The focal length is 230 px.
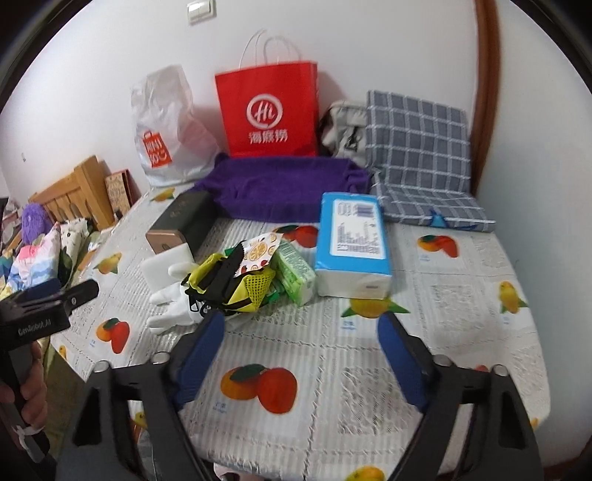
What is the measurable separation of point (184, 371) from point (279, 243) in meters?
0.22

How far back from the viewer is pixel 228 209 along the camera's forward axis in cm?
40.1

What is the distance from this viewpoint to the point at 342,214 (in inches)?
12.20

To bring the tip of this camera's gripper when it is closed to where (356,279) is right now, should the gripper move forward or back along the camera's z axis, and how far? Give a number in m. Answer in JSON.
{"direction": "forward", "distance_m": 0.122}

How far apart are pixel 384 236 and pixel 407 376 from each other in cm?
22.8

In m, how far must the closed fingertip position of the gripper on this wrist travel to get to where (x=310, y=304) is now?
0.16

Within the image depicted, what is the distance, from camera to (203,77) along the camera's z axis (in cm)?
47.6

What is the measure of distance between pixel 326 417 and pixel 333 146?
1.786 feet

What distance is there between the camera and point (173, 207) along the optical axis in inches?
13.82

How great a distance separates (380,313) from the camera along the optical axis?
0.26m

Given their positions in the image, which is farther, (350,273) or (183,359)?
(350,273)

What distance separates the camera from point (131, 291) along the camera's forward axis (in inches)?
11.83

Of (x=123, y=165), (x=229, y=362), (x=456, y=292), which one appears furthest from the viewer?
(x=123, y=165)

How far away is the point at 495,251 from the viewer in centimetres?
32.2

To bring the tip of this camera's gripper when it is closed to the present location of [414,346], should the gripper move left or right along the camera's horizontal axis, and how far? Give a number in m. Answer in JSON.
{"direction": "right", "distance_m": 0.044}

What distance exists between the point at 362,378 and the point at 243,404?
128 millimetres

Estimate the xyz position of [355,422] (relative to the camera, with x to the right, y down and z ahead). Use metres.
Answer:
(0.054, 0.168, 0.174)

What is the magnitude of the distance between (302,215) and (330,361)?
243 millimetres

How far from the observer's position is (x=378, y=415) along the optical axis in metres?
0.18

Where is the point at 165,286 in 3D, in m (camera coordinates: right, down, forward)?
(-0.192, 0.049, 0.280)

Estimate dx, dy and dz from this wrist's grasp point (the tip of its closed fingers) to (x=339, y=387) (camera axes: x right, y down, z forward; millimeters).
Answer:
(39, 104, 74)

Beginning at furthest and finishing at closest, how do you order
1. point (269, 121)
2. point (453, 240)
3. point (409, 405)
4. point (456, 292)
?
point (269, 121) > point (453, 240) > point (456, 292) > point (409, 405)

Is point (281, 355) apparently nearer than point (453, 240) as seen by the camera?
Yes

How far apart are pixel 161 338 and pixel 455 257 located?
45.9cm

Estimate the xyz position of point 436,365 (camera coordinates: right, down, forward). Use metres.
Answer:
(0.049, 0.041, 0.064)

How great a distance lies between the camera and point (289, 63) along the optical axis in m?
0.37

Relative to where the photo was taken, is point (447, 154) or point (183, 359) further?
point (447, 154)
